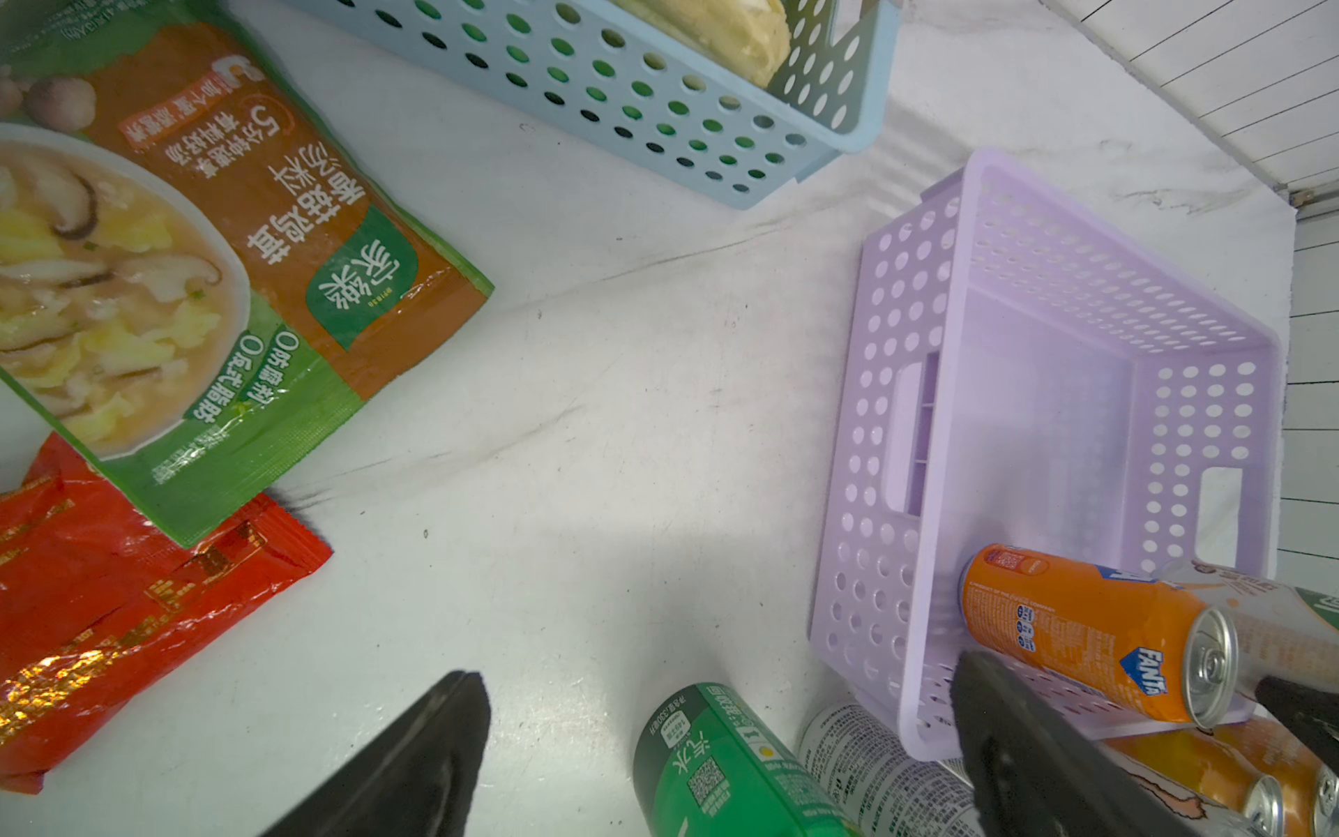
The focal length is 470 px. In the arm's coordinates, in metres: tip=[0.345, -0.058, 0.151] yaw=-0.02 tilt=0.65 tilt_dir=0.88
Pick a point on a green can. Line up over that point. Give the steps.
Green can: at (718, 780)
Going straight down, the gripper lands at: (568, 544)
Error right in the picture: about 0.046 m
Error up in the picture: about -0.076 m
Picture right, in the arm's axes = (cos(yaw), sin(yaw)) = (cos(-0.02), sin(-0.02)) = (1.000, -0.020)
Picture up, in the arm's axes = (-sin(yaw), cos(yaw)) = (0.020, 1.000)
Move = error right * picture right + error up * picture up = 0.046 * (1.000, -0.020) + (-0.076) * (0.020, 1.000) = (0.044, -0.077) m
Target = tip + move = (0.345, -0.058) + (0.044, -0.077) = (0.389, -0.135) m
Length of the move = sqrt(0.044^2 + (-0.077)^2) = 0.089 m
Lined up before the move (within 0.02 m)? 0.089 >= 0.02, so no
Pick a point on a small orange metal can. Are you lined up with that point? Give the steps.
Small orange metal can: at (1113, 629)
Going straight down, the gripper lands at: (568, 544)
Error right in the picture: about 0.244 m
Error up in the picture: about -0.043 m
Picture right, in the arm's axes = (cos(yaw), sin(yaw)) = (cos(-0.02), sin(-0.02)) = (1.000, -0.020)
Picture up, in the arm's axes = (-sin(yaw), cos(yaw)) = (0.020, 1.000)
Move = error right * picture right + error up * picture up = 0.244 * (1.000, -0.020) + (-0.043) * (0.020, 1.000) = (0.243, -0.048) m
Target = tip + move = (0.345, -0.058) + (0.243, -0.048) = (0.588, -0.106) m
Length of the move = sqrt(0.243^2 + (-0.048)^2) = 0.248 m
Lined up (within 0.02 m)? 0.248 >= 0.02, so no
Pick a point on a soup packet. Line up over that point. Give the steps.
Soup packet: at (225, 289)
Going straight down, the gripper lands at: (568, 544)
Error right in the picture: about -0.114 m
Error up in the picture: about 0.093 m
Picture right, in the arm's axes = (cos(yaw), sin(yaw)) = (cos(-0.02), sin(-0.02)) = (1.000, -0.020)
Picture up, in the arm's axes = (-sin(yaw), cos(yaw)) = (0.020, 1.000)
Move = error right * picture right + error up * picture up = -0.114 * (1.000, -0.020) + 0.093 * (0.020, 1.000) = (-0.112, 0.095) m
Target = tip + move = (0.345, -0.058) + (-0.112, 0.095) = (0.233, 0.037) m
Length of the move = sqrt((-0.112)^2 + 0.095^2) = 0.147 m
Lined up before the move (within 0.02 m)? 0.147 >= 0.02, so no
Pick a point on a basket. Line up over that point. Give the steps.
Basket: at (1057, 379)
Going straight down, the gripper lands at: (568, 544)
Error right in the picture: about 0.364 m
Error up in the picture: about 0.085 m
Picture right, in the arm's axes = (cos(yaw), sin(yaw)) = (cos(-0.02), sin(-0.02)) = (1.000, -0.020)
Picture up, in the arm's axes = (-sin(yaw), cos(yaw)) = (0.020, 1.000)
Move = error right * picture right + error up * picture up = 0.364 * (1.000, -0.020) + 0.085 * (0.020, 1.000) = (0.366, 0.078) m
Target = tip + move = (0.345, -0.058) + (0.366, 0.078) = (0.711, 0.020) m
Length of the move = sqrt(0.366^2 + 0.078^2) = 0.374 m
Lined up before the move (within 0.02 m)? 0.374 >= 0.02, so no
